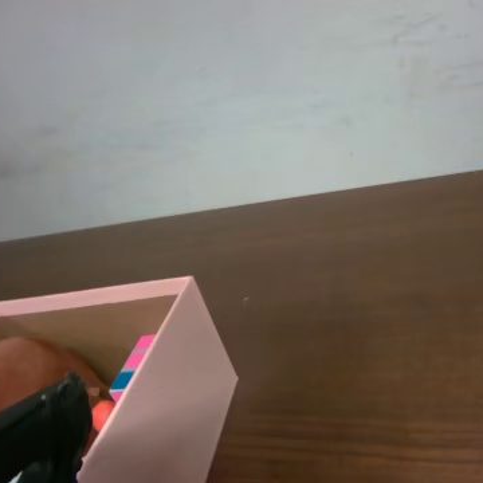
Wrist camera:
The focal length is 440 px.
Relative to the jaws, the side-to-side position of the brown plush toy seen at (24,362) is 0.188 metres to the left.
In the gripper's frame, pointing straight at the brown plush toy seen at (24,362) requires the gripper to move down.
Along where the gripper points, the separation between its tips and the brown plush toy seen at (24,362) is 0.160 metres.
